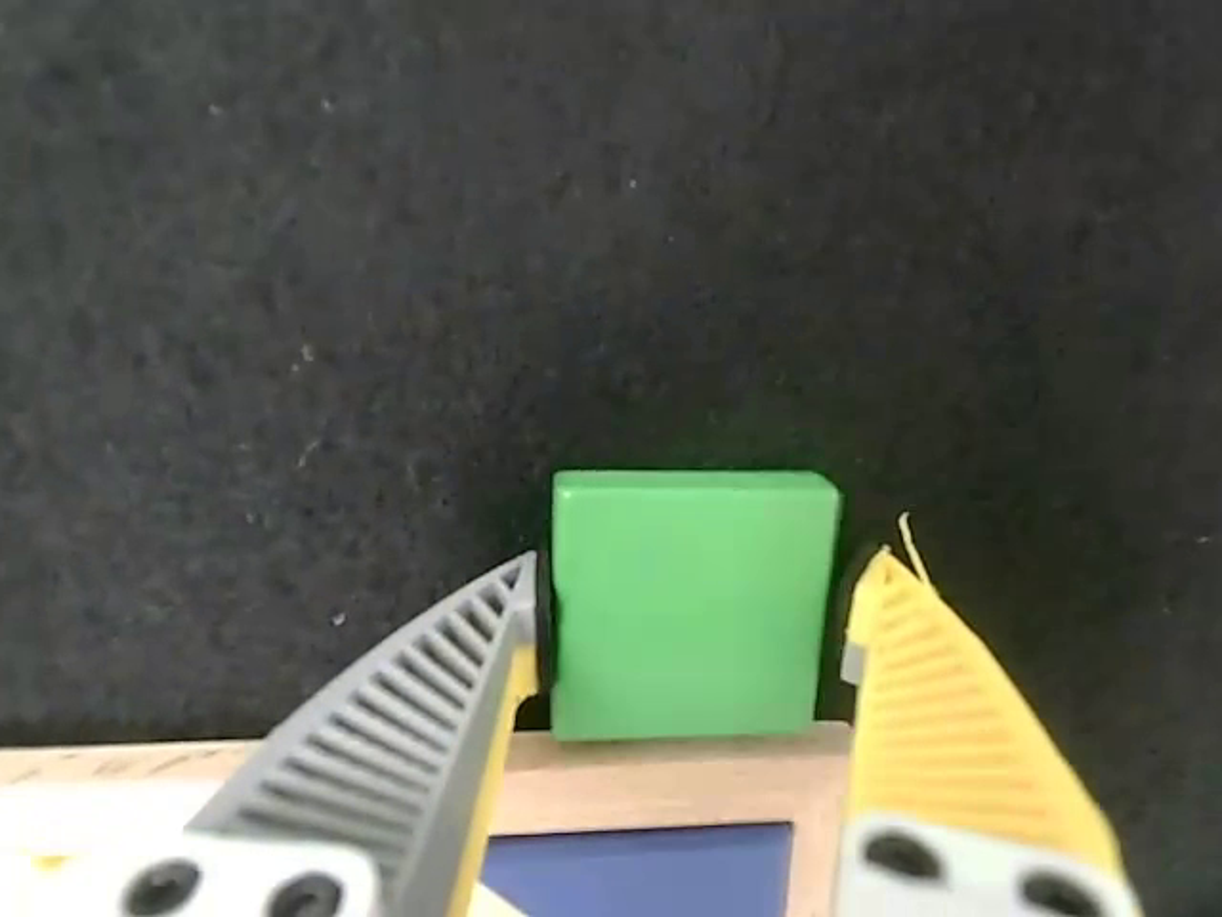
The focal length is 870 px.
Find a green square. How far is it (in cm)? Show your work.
Position in the image: (692, 629)
Opposite edges: (693, 470), (693, 738)
Apparent span = 738 - 470 = 268 px
Physical span ≈ 3.9 cm
Depth = focal length * physical span / apparent span = 870 * 3.9 / 268 = 12.7 cm
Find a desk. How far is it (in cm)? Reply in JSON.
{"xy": [285, 232], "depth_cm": 10.3}
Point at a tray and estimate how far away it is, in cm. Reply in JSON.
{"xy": [659, 782], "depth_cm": 12.5}
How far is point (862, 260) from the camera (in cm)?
10.7
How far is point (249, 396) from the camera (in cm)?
10.8
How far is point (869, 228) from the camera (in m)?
0.106
